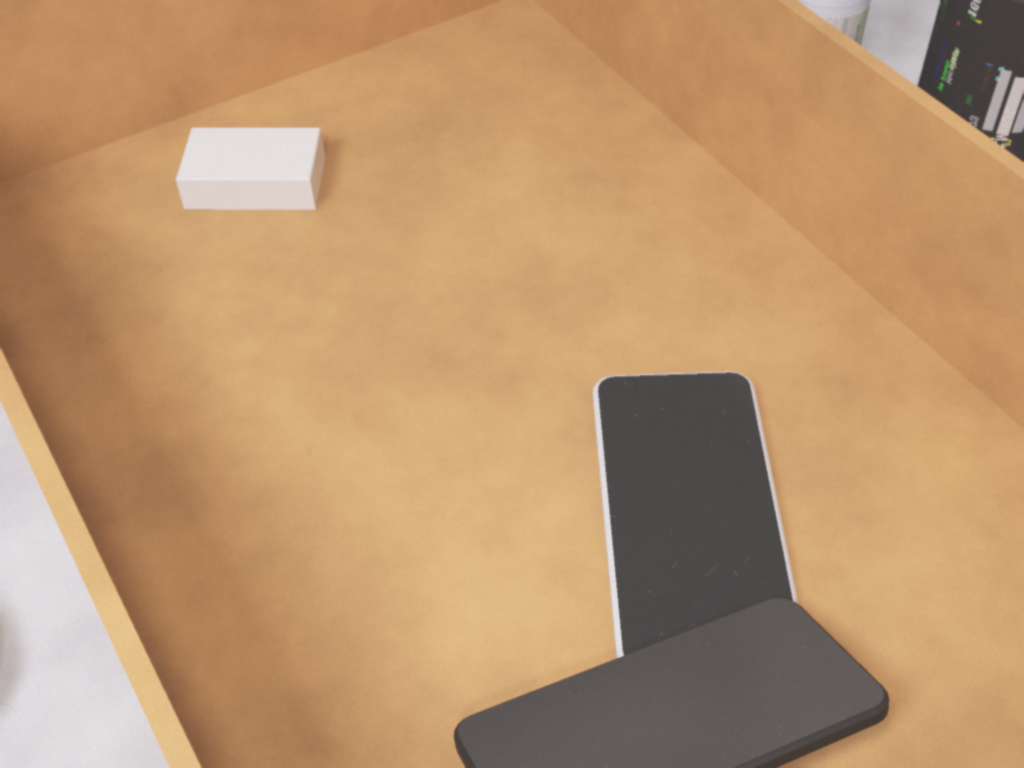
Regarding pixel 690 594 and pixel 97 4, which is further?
pixel 97 4

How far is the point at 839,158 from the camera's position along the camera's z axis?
2.019 feet

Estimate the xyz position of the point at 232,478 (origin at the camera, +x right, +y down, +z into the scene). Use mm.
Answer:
(-126, 43, 572)

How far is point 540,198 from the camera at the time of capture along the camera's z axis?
692 mm

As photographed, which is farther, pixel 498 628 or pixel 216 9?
pixel 216 9

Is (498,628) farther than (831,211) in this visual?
No

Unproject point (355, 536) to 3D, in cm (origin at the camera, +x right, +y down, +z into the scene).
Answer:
(-6.8, 6.6, 55.1)

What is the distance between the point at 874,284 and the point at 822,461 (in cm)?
11.2

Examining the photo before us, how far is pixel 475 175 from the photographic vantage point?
0.71 m

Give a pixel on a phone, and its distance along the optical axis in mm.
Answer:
[685, 503], 548 mm

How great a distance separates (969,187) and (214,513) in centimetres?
35.9

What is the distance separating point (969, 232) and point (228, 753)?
38.2 cm

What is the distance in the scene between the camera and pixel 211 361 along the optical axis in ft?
2.03

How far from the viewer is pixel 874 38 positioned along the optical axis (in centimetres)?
78.8

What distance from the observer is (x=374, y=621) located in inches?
20.59

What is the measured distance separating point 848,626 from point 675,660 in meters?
0.08

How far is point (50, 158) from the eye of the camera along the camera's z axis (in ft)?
2.35

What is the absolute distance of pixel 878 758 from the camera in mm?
480
